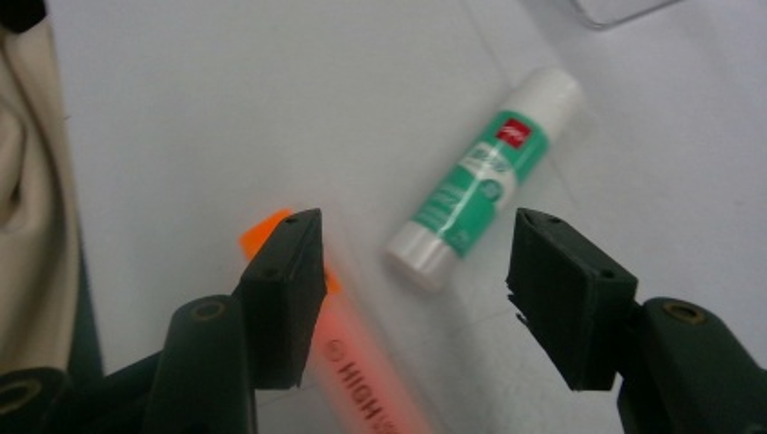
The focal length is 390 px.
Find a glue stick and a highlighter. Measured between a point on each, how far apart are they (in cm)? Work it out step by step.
Glue stick: pixel (435, 239), depth: about 13.5 cm
Highlighter: pixel (360, 384), depth: about 13.7 cm
Gap in the image plane: about 5.7 cm
Depth gap = 13.7 - 13.5 = 0.2 cm
Distance = sqrt(gap in the image plane^2 + depth gap^2) = sqrt(5.7^2 + 0.2^2) = 5.7 cm
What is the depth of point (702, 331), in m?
0.061
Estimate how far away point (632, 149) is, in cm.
16.7
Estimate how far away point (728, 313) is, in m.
0.148
